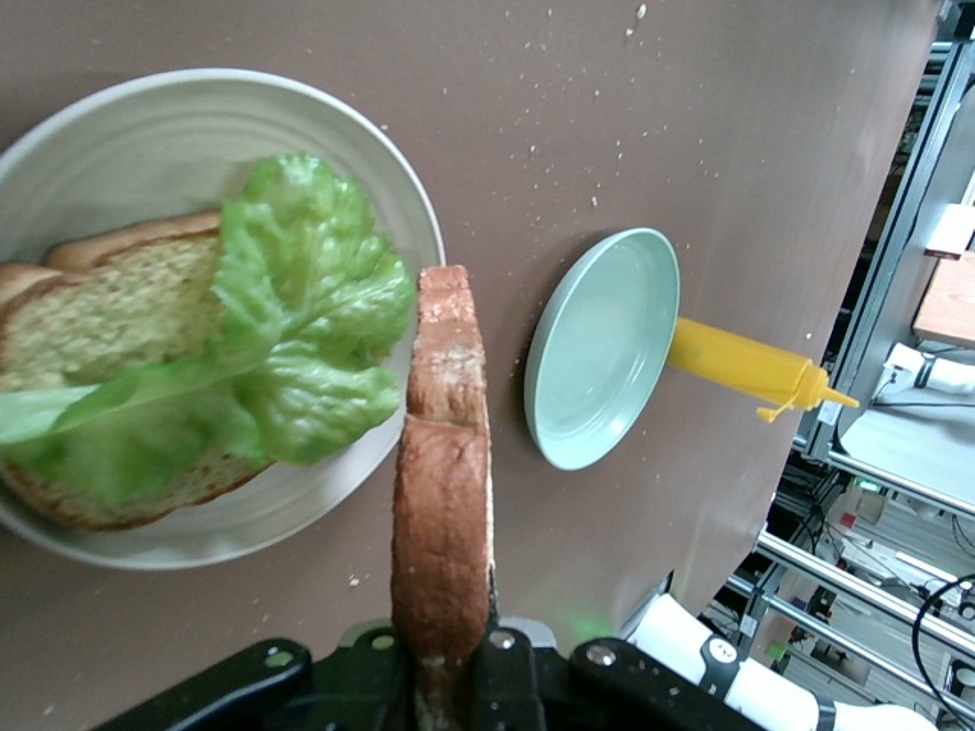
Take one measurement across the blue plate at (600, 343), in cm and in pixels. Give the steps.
Physical span: about 19.6 cm
Opposite edges: (553, 464), (647, 229)
Span in pixels = sqrt((647 - 553)^2 + (464 - 229)^2) = 253 px
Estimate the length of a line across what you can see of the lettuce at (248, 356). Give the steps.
Physical span: about 15.2 cm
Opposite edges: (97, 492), (383, 237)
Span in pixels = sqrt((383 - 97)^2 + (492 - 237)^2) = 383 px
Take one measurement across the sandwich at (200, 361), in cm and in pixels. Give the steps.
Physical span: about 11.1 cm
Opposite edges: (145, 222), (247, 478)
Span in pixels = sqrt((247 - 145)^2 + (478 - 222)^2) = 276 px
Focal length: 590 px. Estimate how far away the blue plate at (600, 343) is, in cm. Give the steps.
Depth = focal length * physical span / span in pixels = 590 * 19.6 / 253 = 45.7 cm
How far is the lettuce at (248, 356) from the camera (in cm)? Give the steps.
Depth = focal length * physical span / span in pixels = 590 * 15.2 / 383 = 23.4 cm
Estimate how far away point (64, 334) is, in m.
0.184
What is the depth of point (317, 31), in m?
0.238
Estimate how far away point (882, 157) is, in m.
1.086
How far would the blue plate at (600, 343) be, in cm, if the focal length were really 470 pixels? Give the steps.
Depth = focal length * physical span / span in pixels = 470 * 19.6 / 253 = 36.4 cm
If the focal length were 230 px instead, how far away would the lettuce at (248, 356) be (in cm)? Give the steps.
Depth = focal length * physical span / span in pixels = 230 * 15.2 / 383 = 9.1 cm
